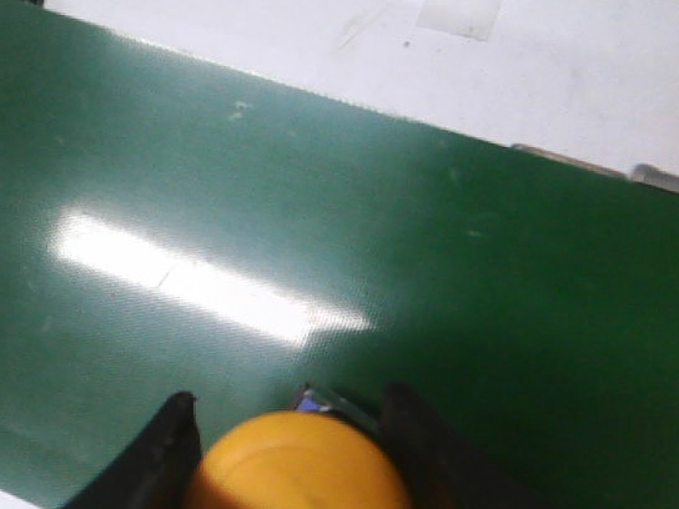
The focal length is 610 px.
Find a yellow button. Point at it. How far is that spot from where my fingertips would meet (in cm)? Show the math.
Where the fingertips would meet: pixel (300, 438), depth ≈ 11.7 cm
Yellow button: pixel (295, 499), depth ≈ 8.8 cm
Forward = object depth − fingertip depth = 8.8 − 11.7 = -2.9 cm
Right of the fingertips ≈ -0.1 cm
Down from the fingertips ≈ 0.1 cm
Total distance = √(forward² + right² + down²) = √((-2.9)² + (-0.1)² + 0.1²) = 2.9 cm
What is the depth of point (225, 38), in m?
0.27
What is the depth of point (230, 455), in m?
0.09
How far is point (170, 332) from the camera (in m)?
0.19
